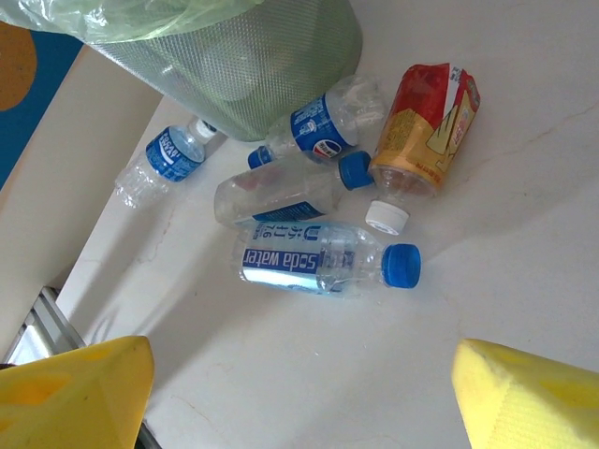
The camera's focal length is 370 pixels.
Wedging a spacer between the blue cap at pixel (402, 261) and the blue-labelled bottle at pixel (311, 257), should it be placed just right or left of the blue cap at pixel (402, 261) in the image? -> Left.
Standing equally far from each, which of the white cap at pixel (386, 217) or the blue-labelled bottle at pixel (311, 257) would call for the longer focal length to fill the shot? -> The white cap.
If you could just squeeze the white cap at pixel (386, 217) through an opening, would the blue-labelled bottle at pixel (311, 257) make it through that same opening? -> No.
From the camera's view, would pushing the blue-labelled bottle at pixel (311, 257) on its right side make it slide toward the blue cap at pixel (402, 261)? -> No.
